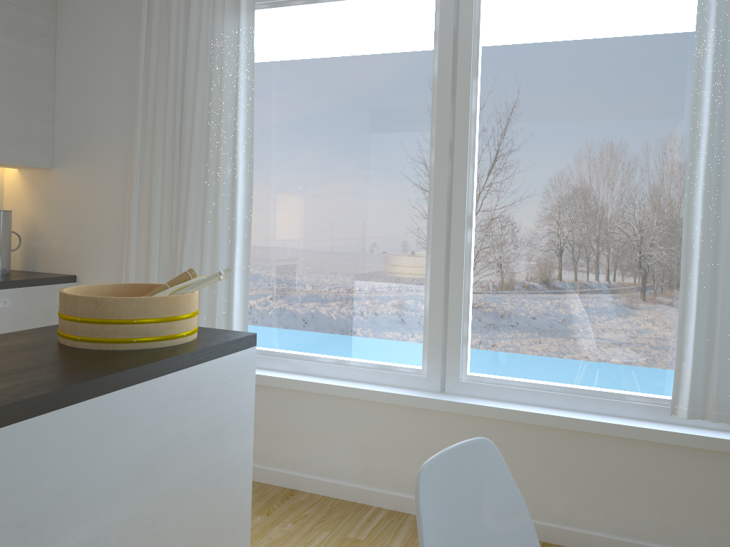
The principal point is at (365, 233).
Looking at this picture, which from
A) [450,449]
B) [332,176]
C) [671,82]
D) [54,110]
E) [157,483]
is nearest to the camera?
[450,449]

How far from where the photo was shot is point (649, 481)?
2.48 meters

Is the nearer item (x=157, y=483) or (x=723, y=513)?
(x=157, y=483)

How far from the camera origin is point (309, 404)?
3031 millimetres

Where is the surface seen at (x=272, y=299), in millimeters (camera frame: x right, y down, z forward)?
(-469, 335, 3209)

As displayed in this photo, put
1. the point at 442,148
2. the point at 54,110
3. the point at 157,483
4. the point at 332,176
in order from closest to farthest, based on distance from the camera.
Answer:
the point at 157,483 → the point at 442,148 → the point at 332,176 → the point at 54,110

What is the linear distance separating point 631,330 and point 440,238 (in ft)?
2.89

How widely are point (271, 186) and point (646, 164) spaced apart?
5.72 feet

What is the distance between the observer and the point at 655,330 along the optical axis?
2560 millimetres

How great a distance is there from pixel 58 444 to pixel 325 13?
241 centimetres

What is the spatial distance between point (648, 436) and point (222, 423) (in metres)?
1.65

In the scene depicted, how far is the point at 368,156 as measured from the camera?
119 inches

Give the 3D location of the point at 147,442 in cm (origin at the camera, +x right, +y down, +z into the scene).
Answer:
(-52, 50, 150)

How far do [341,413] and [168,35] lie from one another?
2093 mm

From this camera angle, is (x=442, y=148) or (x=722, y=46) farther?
(x=442, y=148)

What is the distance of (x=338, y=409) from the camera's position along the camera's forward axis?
297 centimetres

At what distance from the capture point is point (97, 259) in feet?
11.5

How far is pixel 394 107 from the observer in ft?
9.73

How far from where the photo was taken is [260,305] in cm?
324

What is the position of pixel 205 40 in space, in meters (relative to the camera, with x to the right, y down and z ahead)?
(-0.80, -0.97, 3.16)

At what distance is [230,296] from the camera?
3078 mm

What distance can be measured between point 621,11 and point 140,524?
8.26 feet

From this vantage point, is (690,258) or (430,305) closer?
(690,258)
